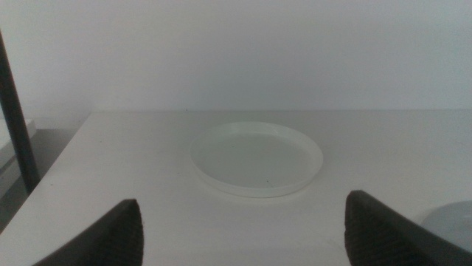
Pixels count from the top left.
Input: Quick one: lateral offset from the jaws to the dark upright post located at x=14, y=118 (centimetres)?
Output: left 26.4 cm
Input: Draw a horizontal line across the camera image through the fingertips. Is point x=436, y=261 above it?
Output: no
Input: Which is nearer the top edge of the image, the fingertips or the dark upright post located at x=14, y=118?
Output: the dark upright post located at x=14, y=118
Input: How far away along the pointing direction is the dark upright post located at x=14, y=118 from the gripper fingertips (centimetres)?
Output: 27.7 cm
